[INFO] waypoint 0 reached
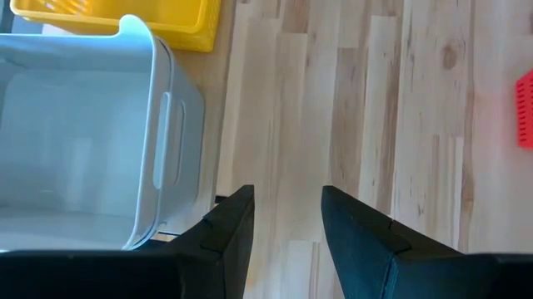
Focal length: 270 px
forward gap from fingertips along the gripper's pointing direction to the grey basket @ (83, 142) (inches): 6
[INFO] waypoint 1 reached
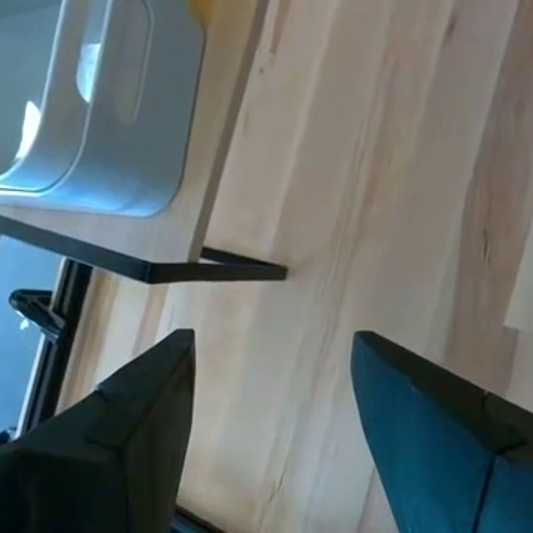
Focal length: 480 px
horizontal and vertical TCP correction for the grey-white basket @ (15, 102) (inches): left by 6, up by 2
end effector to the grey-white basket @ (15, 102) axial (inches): 10
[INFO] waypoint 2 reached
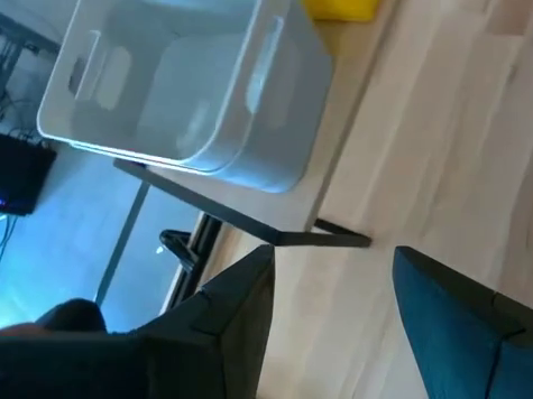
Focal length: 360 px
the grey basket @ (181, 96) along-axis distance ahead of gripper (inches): 10
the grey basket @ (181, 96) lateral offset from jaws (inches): left by 5
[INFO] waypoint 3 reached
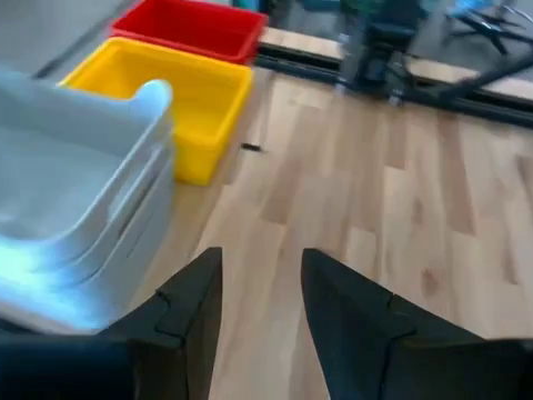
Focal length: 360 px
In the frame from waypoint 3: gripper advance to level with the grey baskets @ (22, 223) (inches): 7
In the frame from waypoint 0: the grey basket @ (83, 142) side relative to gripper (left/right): left
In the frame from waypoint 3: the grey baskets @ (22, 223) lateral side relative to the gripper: left
